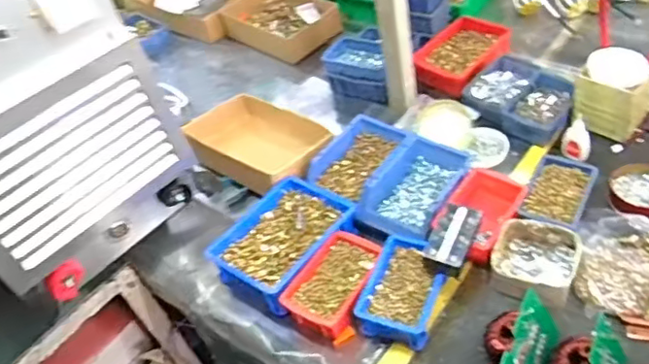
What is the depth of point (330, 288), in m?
0.864
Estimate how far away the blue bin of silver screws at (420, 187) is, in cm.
98.2
